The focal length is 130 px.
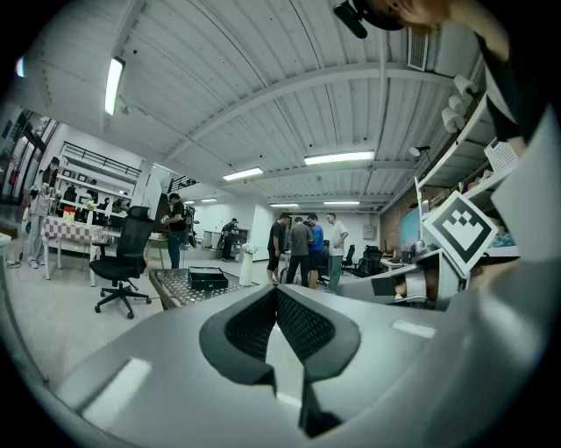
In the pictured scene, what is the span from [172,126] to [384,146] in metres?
4.135

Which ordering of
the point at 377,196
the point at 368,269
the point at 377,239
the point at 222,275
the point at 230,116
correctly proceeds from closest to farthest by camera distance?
the point at 222,275 < the point at 230,116 < the point at 368,269 < the point at 377,196 < the point at 377,239

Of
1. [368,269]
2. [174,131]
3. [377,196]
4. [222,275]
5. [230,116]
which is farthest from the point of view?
[377,196]

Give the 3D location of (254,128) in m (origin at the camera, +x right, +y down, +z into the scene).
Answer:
(-0.402, -1.679, 2.056)

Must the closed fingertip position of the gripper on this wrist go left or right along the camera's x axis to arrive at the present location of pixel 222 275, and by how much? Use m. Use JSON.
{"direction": "left", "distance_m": 0.406}

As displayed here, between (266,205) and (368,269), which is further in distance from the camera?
(266,205)

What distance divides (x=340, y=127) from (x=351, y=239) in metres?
4.682

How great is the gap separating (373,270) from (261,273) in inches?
117.37

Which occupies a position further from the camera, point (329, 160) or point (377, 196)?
point (377, 196)

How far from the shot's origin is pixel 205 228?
5784mm

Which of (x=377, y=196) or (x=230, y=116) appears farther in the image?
(x=377, y=196)

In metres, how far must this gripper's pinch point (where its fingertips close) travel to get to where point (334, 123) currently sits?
2.466

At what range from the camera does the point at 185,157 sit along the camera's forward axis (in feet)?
9.730

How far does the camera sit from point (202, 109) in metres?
1.601

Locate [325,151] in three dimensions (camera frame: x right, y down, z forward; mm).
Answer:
(1001, -1451, 2455)

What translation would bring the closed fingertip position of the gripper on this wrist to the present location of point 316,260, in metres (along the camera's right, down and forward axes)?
(0.808, 0.763, 2.546)

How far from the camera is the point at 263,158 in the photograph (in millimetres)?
2990

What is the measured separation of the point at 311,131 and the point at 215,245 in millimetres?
5214

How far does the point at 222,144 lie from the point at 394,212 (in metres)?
5.487

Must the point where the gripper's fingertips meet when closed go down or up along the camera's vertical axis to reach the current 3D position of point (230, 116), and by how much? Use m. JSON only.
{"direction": "up", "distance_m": 1.630}

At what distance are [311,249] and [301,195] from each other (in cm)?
293.3

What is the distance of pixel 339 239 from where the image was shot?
2.690 meters

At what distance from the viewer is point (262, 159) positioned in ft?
9.945

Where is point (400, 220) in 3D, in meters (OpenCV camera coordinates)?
(3.758, -0.050, 3.180)

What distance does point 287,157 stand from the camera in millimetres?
2848

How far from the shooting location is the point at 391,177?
2798mm

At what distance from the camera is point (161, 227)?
4.797 metres
